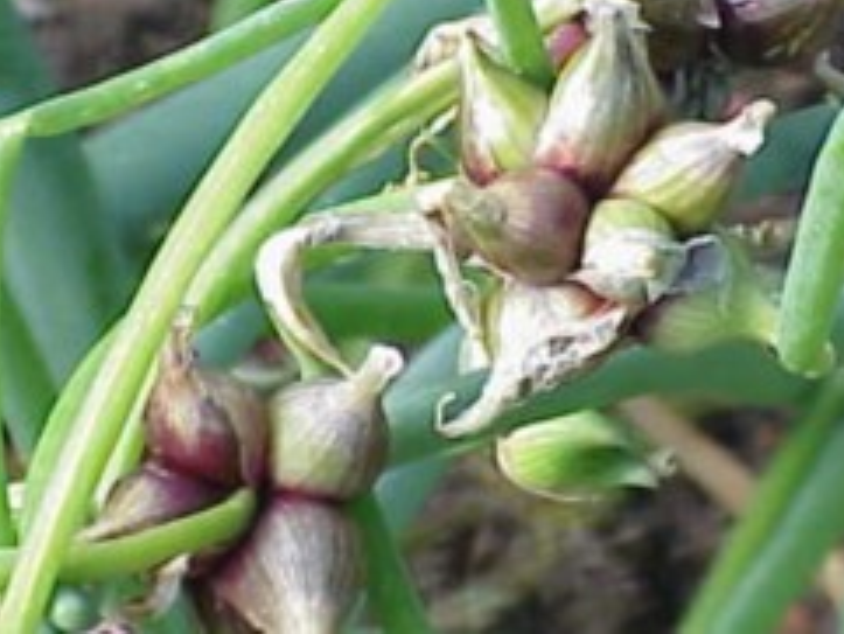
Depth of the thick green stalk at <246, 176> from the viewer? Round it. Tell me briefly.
The range from the camera to the thick green stalk at <246, 176> is 21 inches.

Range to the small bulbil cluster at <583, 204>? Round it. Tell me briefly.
Looking through the camera, the small bulbil cluster at <583, 204> is about 21 inches away.

